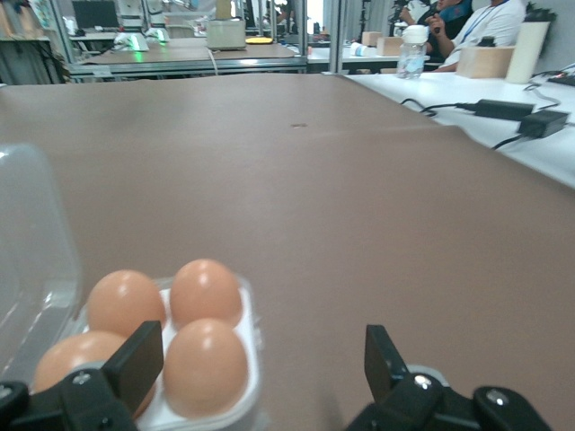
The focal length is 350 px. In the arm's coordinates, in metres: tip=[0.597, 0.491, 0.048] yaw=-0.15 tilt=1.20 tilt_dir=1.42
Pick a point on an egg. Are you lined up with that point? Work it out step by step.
Egg: at (207, 361)
Where the gripper would land if it went straight down: (271, 409)
Offset right in the image ≈ -0.024 m
Offset up in the image ≈ -0.015 m (measured parallel to the ground, though from here the point appears above the landing spot)
Image right, in the arm's axes = (cos(yaw), sin(yaw)) = (cos(-0.15), sin(-0.15)) = (0.989, -0.149)
Image up, in the arm's axes = (-sin(yaw), cos(yaw)) = (0.149, 0.989)
Move = offset right × image right + offset up × image up = -0.024 × (0.989, -0.149) + (-0.015) × (0.149, 0.989) = (-0.026, -0.011) m
Target = tip + move = (0.597, 0.491) + (-0.026, -0.011) = (0.571, 0.480) m
Length of the move = √((-0.026)² + (-0.011)²) = 0.028 m
Lined up (within 0.02 m)? 0.028 ≥ 0.02, so no
